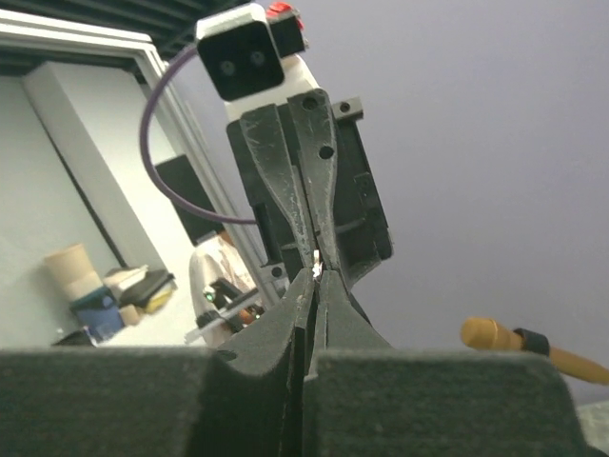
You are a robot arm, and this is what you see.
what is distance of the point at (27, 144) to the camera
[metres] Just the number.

3.01

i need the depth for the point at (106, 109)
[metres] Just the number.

3.37

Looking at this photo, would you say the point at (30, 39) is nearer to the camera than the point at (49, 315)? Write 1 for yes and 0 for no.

1

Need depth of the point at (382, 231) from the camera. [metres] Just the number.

0.23

